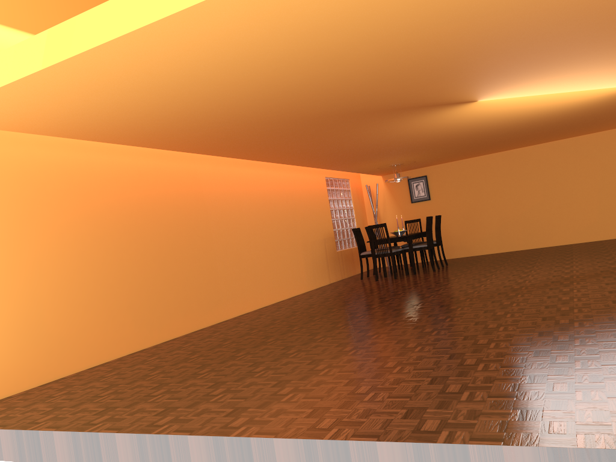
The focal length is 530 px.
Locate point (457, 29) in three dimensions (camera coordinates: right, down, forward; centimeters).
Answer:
(80, -107, 284)

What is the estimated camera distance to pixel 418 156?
802 cm

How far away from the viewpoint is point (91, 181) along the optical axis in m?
4.47

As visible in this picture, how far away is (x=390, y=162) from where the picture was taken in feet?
26.8

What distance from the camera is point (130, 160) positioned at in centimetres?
492

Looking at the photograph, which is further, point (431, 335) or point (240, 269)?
point (240, 269)

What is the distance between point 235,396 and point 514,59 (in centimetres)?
279

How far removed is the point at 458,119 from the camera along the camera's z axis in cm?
546

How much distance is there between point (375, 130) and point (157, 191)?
2.24 m

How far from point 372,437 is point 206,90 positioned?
7.27ft

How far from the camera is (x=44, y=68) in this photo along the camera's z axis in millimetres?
2503

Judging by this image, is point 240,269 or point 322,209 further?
point 322,209

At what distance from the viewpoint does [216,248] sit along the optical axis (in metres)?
5.88

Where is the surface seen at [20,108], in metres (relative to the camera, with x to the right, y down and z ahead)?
(-1.62, -0.69, 3.01)

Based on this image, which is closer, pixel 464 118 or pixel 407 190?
pixel 464 118

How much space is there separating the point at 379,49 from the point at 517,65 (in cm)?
134

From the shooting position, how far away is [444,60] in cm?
335

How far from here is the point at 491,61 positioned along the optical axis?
139 inches

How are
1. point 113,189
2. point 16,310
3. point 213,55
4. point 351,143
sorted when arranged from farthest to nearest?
point 351,143
point 113,189
point 16,310
point 213,55

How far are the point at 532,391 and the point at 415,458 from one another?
62cm

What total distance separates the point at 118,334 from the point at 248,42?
2.94 m

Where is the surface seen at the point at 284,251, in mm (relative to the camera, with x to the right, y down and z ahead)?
(-322, 273, 7222)

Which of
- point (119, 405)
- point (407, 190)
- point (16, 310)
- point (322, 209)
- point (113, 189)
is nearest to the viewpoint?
point (119, 405)
